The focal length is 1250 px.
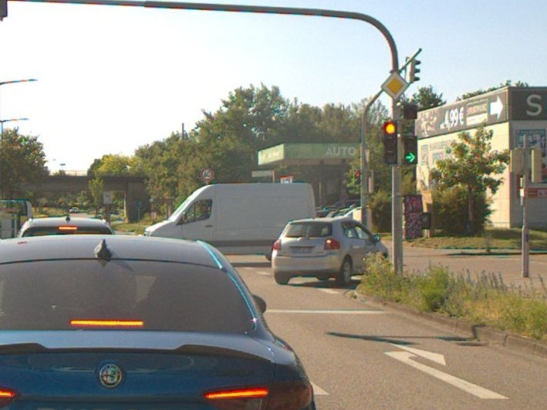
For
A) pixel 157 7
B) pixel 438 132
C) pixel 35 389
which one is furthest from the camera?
pixel 438 132

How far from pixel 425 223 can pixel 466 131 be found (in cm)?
818

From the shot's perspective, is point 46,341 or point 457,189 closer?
point 46,341

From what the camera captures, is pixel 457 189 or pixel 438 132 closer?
pixel 457 189

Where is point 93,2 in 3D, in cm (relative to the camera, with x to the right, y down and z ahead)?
(-355, -382, 2447)

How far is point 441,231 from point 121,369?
53.0 metres

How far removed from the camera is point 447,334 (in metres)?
17.7

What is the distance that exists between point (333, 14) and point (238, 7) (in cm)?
193

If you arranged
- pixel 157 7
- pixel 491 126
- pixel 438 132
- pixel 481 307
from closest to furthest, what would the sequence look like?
pixel 481 307 < pixel 157 7 < pixel 491 126 < pixel 438 132

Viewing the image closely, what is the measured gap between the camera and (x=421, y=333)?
17.6m

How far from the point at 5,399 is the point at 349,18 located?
21369mm

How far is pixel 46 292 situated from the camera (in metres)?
4.58

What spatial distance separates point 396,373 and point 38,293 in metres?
8.60

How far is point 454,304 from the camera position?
19397 mm

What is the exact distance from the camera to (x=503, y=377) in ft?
42.1

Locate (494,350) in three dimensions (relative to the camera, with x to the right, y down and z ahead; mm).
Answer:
(2675, 1693, 15735)

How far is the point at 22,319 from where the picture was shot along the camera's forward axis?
4.91 meters

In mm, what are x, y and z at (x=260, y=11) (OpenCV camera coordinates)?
(-276, -3674, 24988)

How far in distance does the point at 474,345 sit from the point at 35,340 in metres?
12.3

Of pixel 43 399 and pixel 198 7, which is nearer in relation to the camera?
pixel 43 399

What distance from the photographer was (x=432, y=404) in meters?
10.8

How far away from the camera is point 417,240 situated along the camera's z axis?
5576cm

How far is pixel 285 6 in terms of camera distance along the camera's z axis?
82.4 feet
